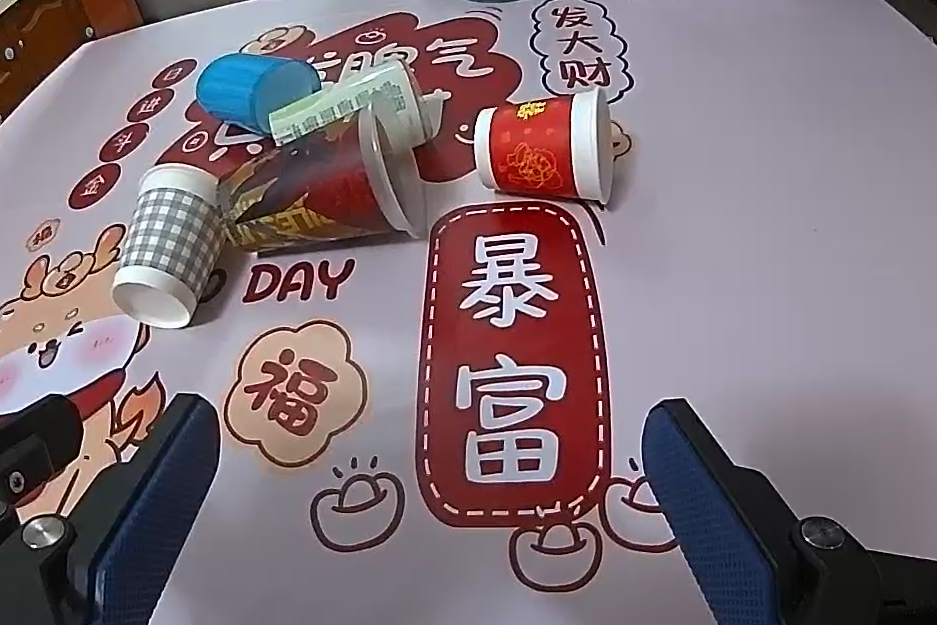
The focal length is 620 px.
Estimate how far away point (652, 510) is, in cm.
24.1
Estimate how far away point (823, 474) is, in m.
0.231
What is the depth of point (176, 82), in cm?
63.2
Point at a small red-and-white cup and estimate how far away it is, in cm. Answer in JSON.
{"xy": [543, 145], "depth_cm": 35.2}
